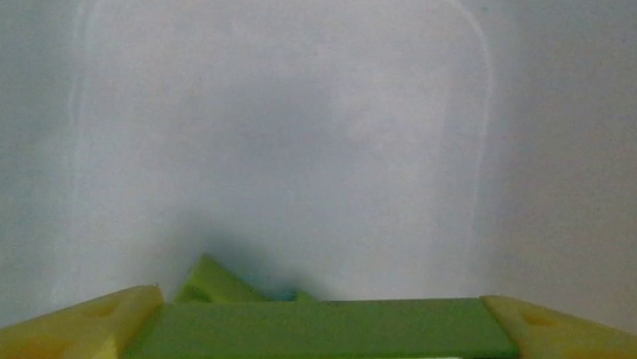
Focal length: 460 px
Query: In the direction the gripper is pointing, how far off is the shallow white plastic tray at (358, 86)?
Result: roughly 6.4 cm
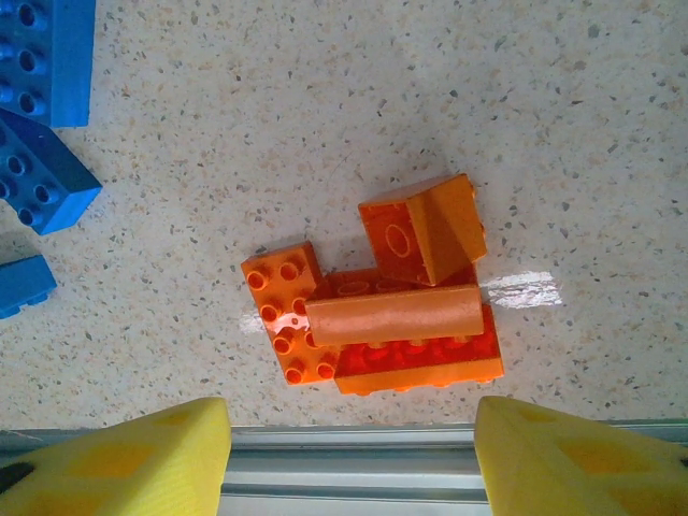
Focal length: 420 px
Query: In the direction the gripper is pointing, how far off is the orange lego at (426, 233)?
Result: roughly 6.2 cm
